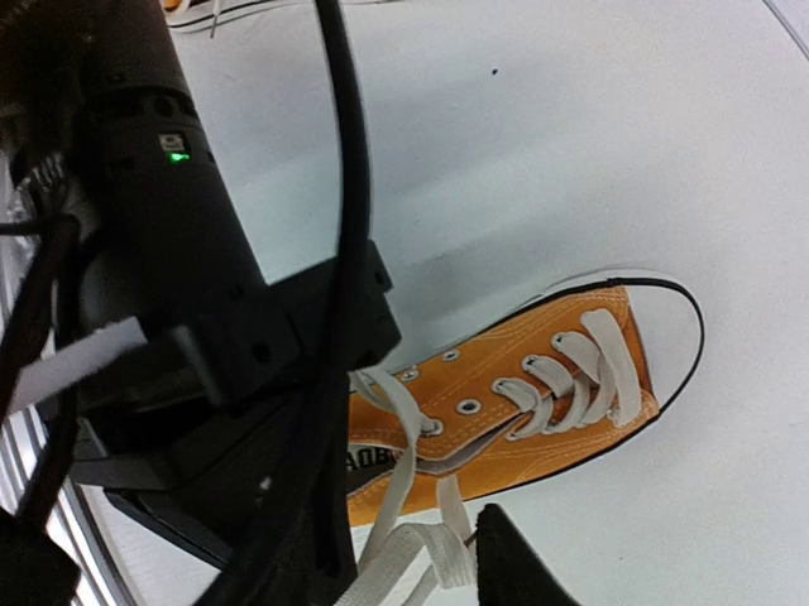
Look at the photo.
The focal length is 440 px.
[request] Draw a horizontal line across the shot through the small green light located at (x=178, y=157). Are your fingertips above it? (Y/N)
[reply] N
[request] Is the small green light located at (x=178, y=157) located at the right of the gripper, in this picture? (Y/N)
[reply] N
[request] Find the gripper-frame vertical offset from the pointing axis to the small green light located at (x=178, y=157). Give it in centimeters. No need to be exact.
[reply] 8 up
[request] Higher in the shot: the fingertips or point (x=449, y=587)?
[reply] the fingertips
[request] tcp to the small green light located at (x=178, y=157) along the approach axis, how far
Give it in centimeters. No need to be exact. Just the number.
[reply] 3
